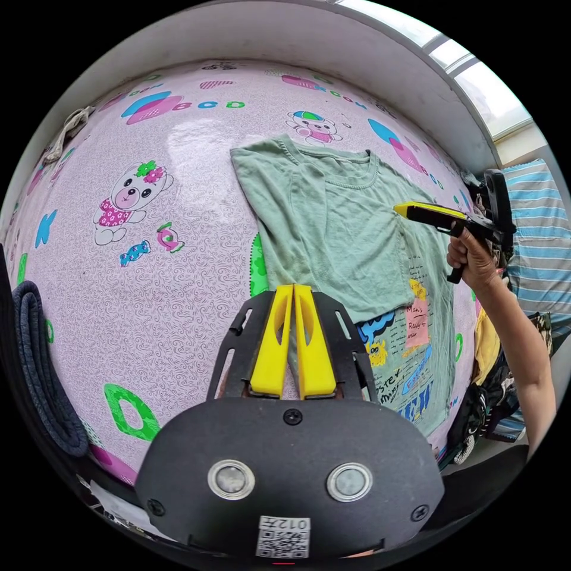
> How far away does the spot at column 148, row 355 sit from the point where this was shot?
approximately 145 millimetres
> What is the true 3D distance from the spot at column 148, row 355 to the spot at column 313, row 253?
approximately 233 millimetres
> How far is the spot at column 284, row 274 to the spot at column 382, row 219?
approximately 200 millimetres
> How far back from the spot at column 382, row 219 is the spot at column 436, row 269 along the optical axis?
approximately 51 millimetres
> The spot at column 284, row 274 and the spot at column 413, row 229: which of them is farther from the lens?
the spot at column 413, row 229
